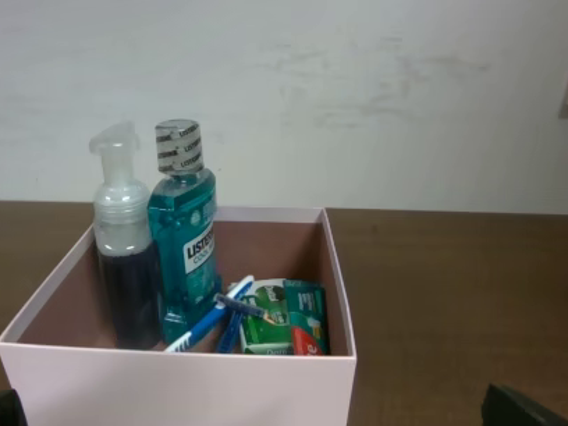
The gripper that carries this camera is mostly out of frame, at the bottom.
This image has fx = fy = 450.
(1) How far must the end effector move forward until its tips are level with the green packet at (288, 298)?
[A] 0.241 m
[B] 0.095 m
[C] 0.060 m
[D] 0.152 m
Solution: A
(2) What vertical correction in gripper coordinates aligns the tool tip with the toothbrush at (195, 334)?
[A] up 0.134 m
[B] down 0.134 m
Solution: B
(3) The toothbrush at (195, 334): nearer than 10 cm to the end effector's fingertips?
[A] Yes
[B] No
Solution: B
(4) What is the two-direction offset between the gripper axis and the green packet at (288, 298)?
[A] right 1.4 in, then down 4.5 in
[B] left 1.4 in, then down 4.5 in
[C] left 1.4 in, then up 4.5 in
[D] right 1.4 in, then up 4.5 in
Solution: A
